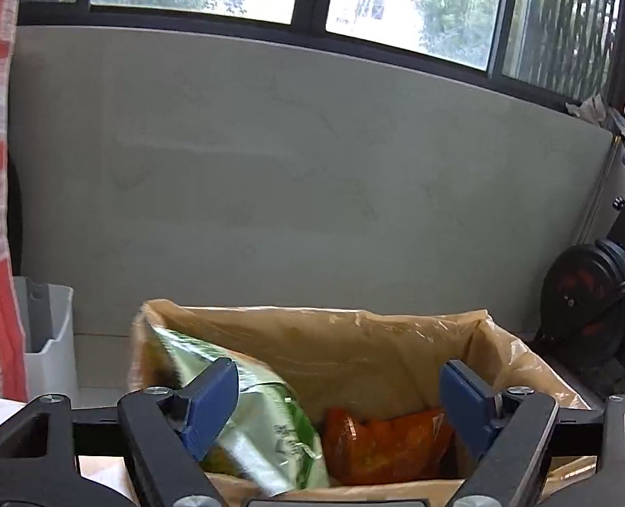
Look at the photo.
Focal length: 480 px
How far is it from the tan plastic bag seen at 346,346 over to the grey wall seen at 296,157? (Unit: m)
1.11 meters
Guess how far the exercise bike seen at 588,298 is from the lens. (Unit: m)
1.54 meters
Report the depth value at the grey wall seen at 296,157. (Unit: m)
1.44 meters
From where the camera is, is the orange snack packet seen at 384,442 the more distant one compared to the spot at pixel 215,111?
no
If I drew a straight line from the green snack packet seen at 256,424 to the orange snack packet seen at 384,442, how long would it be? (Unit: m)
0.19 meters
Looking at this photo, would you say the tan plastic bag seen at 346,346 is nearer to the camera than the green snack packet seen at 256,424?
no
Give the depth of the spot at pixel 153,13 relative to the camera. (Unit: m)
1.27 meters
